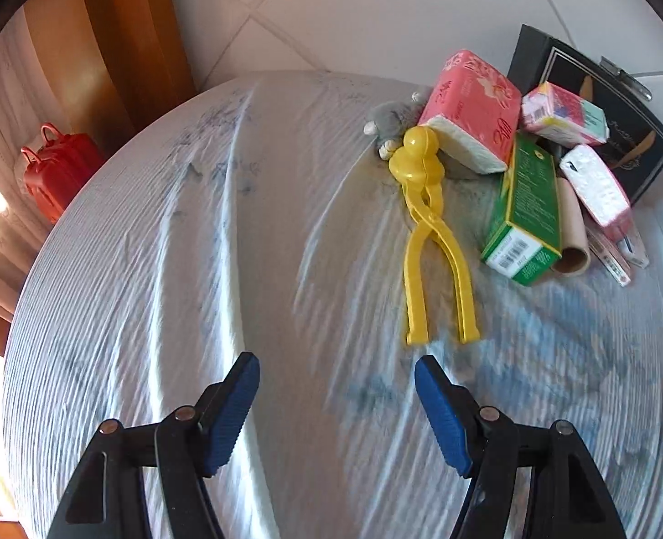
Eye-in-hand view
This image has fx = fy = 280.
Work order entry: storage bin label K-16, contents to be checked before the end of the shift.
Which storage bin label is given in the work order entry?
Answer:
The storage bin label given is K-16.
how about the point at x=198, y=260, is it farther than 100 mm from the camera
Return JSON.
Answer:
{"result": true}
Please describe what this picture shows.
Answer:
A two-armed or two-fingered black gripper with blue pads is held over a round table with a silvery covering, on which a yellow tool, a small plush toy, several boxes and other small items are gathered near a tiled wall.
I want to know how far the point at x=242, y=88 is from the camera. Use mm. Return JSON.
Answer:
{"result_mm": 374}
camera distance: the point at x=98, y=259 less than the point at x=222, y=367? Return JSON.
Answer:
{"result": false}
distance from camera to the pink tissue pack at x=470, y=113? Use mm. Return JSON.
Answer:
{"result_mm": 192}
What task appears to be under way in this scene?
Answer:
Possibly picking up or sorting tabletop items.
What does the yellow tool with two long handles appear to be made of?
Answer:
It appears to be made of plastic.
